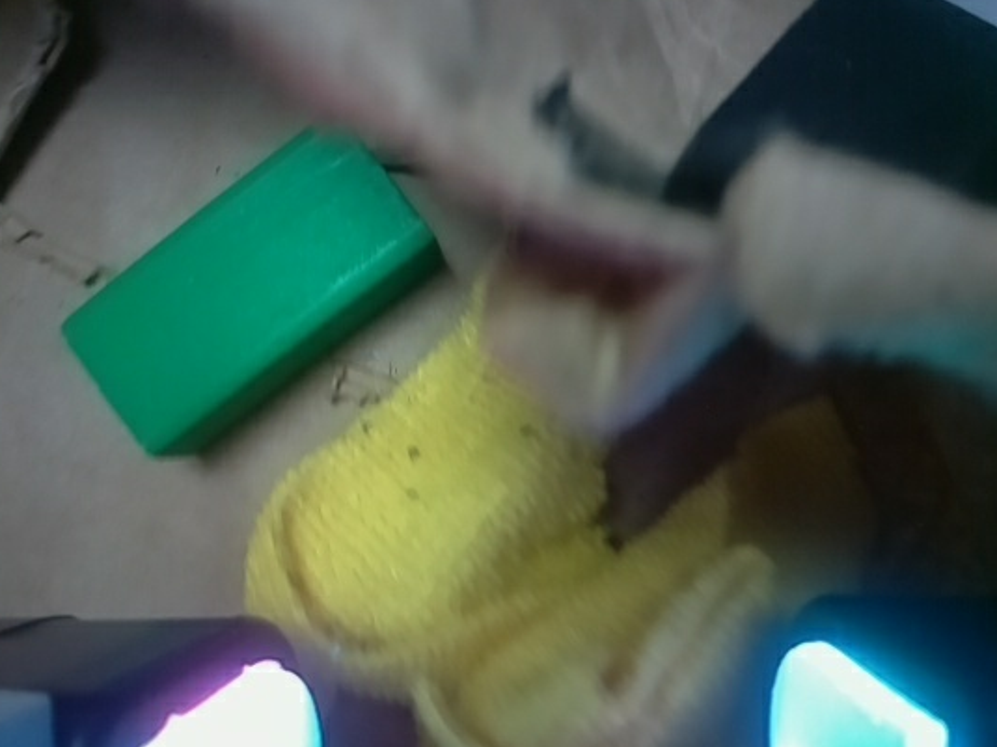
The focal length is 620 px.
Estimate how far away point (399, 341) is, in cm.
11.5
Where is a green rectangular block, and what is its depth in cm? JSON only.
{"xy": [312, 243], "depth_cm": 10.0}
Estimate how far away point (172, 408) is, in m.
0.100
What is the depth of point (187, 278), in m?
0.100
